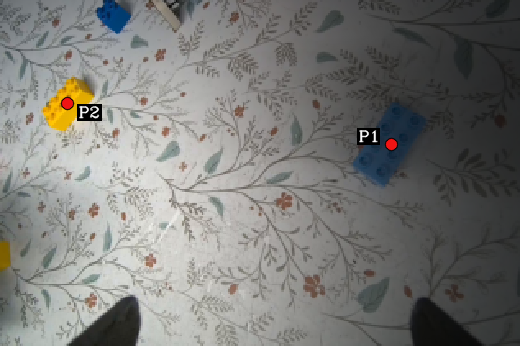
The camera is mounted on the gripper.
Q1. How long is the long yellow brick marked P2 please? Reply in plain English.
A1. The span of the long yellow brick marked P2 along its longest direction is 71 mm.

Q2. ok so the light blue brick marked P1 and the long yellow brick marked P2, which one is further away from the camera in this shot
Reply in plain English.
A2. Of the light blue brick marked P1 and the long yellow brick marked P2, the camera is farther from the long yellow brick.

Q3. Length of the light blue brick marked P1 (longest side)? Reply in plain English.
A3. Taking its longest dimension, the light blue brick marked P1 measures about 66 mm.

